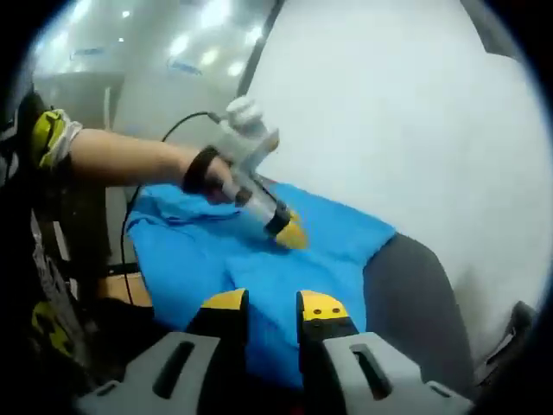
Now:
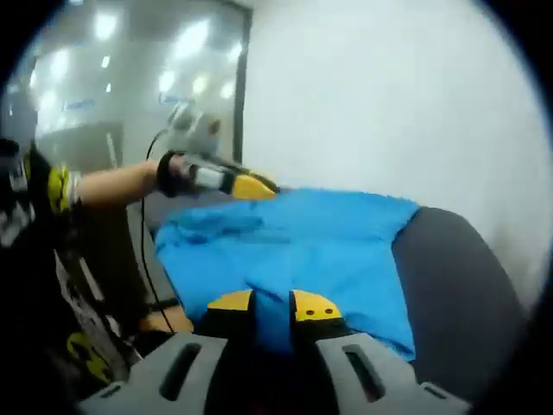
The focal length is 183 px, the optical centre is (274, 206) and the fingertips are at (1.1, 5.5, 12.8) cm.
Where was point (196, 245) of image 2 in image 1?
[173, 227]
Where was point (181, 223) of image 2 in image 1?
[160, 199]
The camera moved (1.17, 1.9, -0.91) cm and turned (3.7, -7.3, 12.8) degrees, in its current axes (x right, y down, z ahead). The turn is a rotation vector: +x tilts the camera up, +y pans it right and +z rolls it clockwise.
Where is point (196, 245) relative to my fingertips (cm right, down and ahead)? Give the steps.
In image 1: (173, 227)
Lens distortion: too large to triangulate
Depth ≈ 24.6 cm
Right of the camera ≈ -11.4 cm
Down from the camera ≈ 5.6 cm
From the fingertips = (right, down, depth) − fingertips = (-11.4, 5.6, 24.6) − (1.1, 5.5, 12.8) = (-12.5, 0.1, 11.8) cm
Is that point where the fingertips would close? no
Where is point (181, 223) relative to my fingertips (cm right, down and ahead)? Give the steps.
In image 1: (160, 199)
Lens distortion: too large to triangulate
Depth ≈ 30.9 cm
Right of the camera ≈ -17.2 cm
Down from the camera ≈ 3.1 cm
From the fingertips = (right, down, depth) − fingertips = (-17.2, 3.1, 30.9) − (1.1, 5.5, 12.8) = (-18.3, -2.4, 18.1) cm
Is that point where the fingertips would close? no
